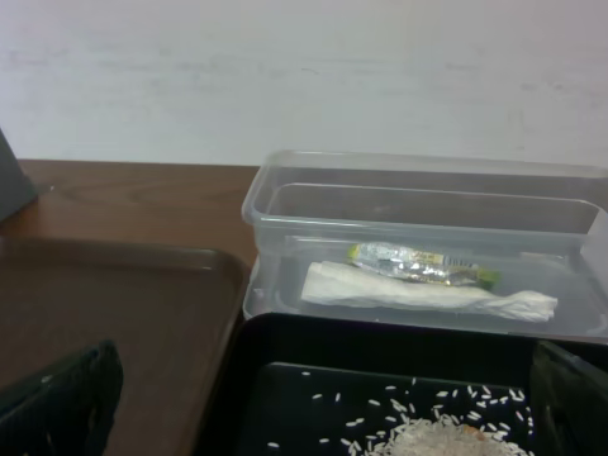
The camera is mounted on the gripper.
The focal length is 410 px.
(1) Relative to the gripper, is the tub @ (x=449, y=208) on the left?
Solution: no
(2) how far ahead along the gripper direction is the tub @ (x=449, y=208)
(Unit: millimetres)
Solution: 303 mm
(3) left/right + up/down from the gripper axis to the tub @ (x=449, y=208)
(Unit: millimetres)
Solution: right by 126 mm and down by 80 mm
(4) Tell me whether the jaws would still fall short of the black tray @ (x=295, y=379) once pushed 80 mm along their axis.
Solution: yes
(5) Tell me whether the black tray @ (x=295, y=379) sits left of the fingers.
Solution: yes
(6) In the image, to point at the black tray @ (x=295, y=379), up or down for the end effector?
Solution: down
